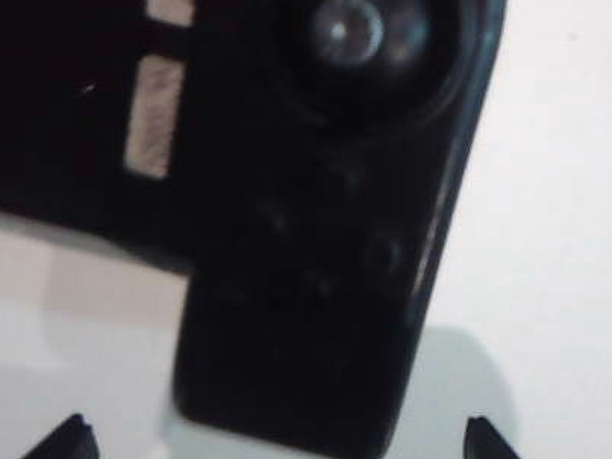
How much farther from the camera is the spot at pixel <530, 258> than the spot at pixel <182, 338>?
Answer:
2.8 cm
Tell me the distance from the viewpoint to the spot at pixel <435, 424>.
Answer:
17.5 cm
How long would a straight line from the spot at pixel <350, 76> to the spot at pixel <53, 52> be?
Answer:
5.3 cm
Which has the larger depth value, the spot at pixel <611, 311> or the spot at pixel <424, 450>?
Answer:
the spot at pixel <424, 450>
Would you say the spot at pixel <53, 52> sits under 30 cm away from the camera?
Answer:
yes
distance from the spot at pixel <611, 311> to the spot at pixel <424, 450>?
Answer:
6.0 cm
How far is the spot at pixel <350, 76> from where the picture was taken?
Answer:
10.1 cm
